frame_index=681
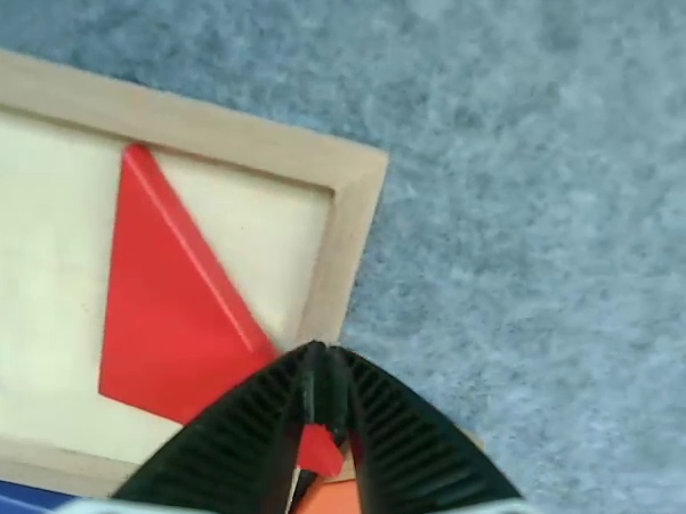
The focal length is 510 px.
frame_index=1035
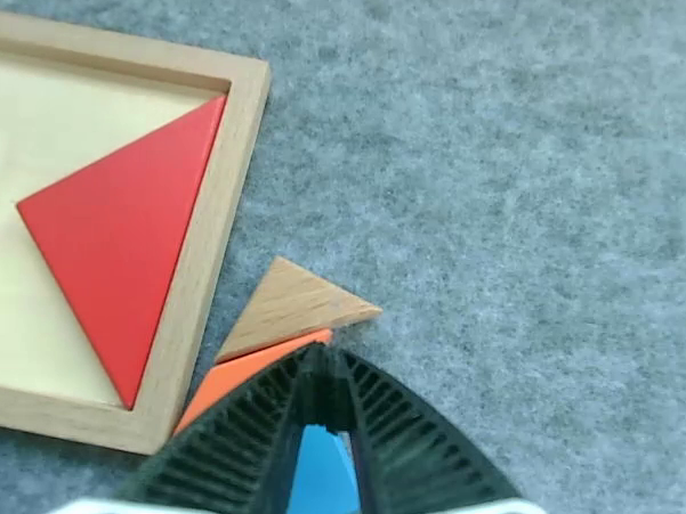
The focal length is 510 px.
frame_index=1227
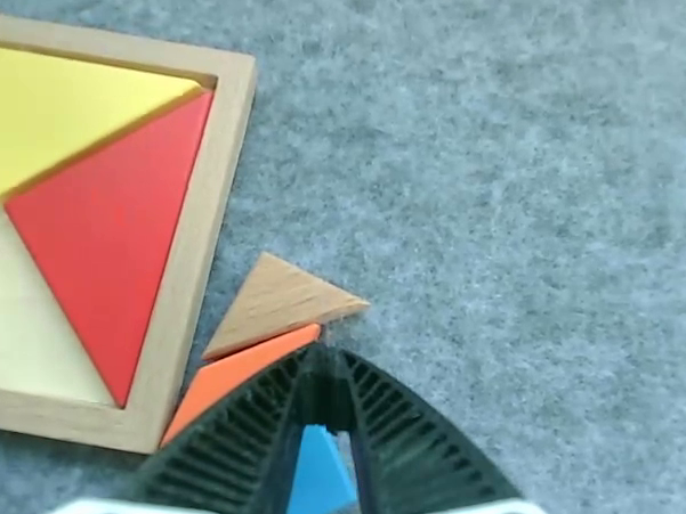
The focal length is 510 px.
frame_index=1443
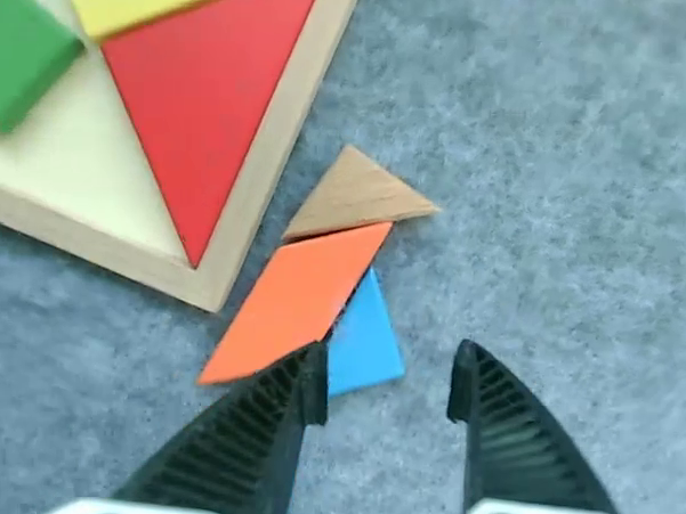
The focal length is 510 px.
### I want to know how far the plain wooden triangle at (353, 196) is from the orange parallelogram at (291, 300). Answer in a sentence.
The distance is about 1.4 inches.

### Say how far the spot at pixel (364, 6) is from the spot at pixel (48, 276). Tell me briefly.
approx 4.9 inches

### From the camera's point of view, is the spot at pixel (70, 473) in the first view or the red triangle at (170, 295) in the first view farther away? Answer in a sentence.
The spot at pixel (70, 473) in the first view sits farther back.

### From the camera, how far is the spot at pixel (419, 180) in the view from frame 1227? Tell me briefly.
Estimated at 6.4 inches.

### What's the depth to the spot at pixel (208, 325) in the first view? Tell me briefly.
Roughly 5.1 inches.

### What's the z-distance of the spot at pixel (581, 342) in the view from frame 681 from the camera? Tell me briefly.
Looks like 5.3 inches.

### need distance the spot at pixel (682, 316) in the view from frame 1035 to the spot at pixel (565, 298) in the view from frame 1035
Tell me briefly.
roughly 1.4 inches

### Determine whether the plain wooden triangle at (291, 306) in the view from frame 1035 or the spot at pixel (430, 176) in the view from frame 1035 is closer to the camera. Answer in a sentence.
The plain wooden triangle at (291, 306) in the view from frame 1035 is nearer the lens.

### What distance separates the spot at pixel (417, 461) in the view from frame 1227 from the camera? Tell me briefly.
Around 3.4 inches.

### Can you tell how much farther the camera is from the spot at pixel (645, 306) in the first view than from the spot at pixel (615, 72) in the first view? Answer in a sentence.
The gap is 0.8 inches.

